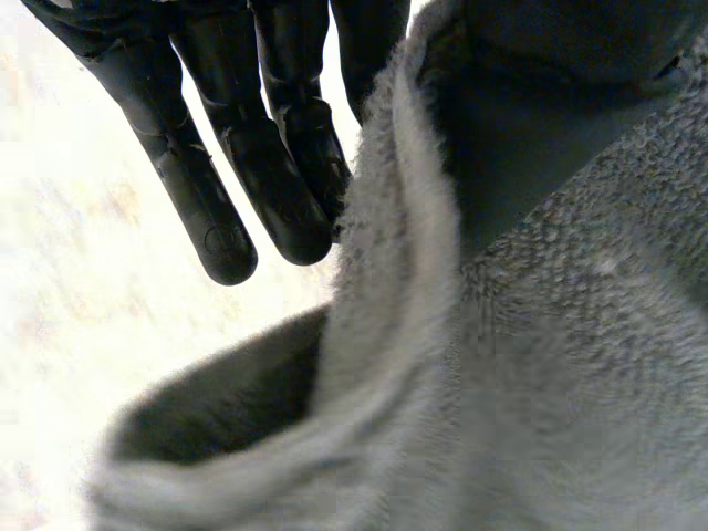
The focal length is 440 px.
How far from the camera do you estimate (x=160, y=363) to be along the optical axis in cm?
61.8

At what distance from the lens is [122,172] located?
2.015 ft

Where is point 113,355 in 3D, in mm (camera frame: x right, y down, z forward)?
(-337, 121, 602)

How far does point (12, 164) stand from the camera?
58.0cm

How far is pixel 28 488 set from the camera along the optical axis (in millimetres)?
570

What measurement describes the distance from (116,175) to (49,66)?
0.560 feet

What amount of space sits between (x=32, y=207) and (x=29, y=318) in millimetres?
150

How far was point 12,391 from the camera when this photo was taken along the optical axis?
22.41 inches

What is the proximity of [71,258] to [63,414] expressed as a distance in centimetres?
21.2

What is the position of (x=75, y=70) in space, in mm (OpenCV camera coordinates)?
(-392, -280, 604)

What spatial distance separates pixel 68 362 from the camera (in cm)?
58.7

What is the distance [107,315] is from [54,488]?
0.238m

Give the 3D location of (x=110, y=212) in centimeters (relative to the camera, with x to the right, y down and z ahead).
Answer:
(-34.5, -7.9, 60.8)

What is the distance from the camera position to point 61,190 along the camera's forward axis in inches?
23.36

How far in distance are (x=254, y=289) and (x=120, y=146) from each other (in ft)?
0.915

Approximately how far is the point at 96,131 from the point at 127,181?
0.082 m

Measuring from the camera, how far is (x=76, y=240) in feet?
1.954

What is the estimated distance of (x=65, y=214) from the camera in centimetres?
59.4
